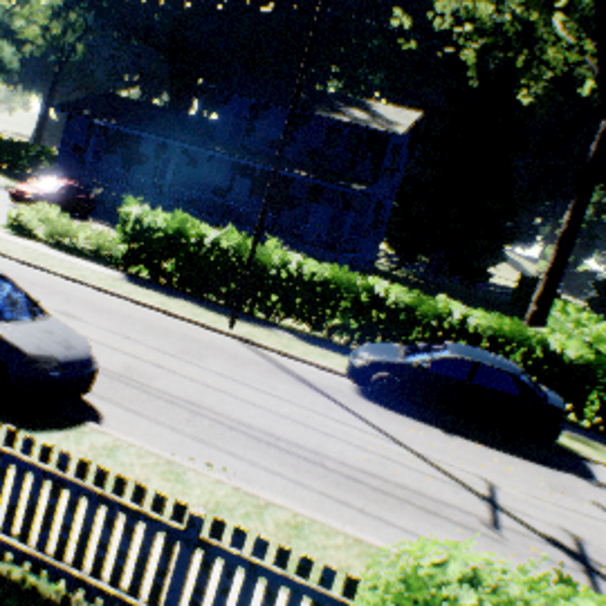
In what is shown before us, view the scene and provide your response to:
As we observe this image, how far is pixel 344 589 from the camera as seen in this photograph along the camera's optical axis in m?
5.87

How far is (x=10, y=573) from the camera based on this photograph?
21.3 feet

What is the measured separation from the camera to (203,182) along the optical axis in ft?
140

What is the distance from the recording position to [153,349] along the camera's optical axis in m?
15.5

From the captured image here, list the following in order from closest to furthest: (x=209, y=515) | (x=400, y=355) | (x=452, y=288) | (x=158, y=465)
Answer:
(x=209, y=515), (x=158, y=465), (x=400, y=355), (x=452, y=288)

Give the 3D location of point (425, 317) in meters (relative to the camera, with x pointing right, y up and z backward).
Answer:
(3.46, -0.38, -21.38)

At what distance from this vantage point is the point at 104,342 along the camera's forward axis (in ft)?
48.7

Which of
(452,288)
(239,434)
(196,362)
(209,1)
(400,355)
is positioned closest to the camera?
(239,434)

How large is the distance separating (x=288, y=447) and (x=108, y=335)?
5495 millimetres

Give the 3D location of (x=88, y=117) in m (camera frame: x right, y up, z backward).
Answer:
(-13.27, 11.41, -42.56)

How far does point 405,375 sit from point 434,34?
159 ft

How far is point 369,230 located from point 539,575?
38.6 metres

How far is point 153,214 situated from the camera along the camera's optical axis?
23.2 metres

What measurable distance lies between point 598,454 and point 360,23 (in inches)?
2096

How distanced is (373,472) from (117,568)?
6544 millimetres

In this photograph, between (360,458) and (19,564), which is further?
(360,458)

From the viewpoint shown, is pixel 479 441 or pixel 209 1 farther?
pixel 209 1

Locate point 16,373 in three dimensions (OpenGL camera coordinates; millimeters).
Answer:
(-4025, -977, -9749)

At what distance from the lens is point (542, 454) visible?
16851 millimetres

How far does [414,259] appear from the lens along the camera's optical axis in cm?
6019

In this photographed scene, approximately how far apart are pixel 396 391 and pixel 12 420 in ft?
31.7

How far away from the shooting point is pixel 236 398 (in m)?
13.9

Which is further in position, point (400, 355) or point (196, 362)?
point (400, 355)
